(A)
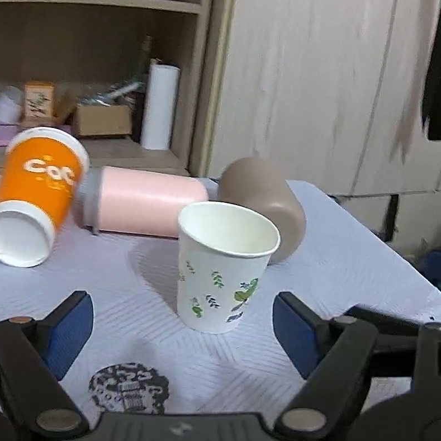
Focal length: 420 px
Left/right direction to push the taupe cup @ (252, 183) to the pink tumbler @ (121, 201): left.
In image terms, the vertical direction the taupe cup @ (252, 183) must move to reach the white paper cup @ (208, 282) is down.
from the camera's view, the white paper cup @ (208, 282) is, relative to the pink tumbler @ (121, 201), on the right.
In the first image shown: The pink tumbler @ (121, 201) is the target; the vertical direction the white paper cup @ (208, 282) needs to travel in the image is up.
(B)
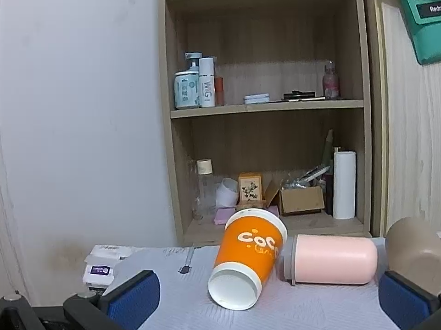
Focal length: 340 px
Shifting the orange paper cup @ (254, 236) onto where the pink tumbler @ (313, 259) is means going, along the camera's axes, 7 cm to the right, 3 cm down and 1 cm back.
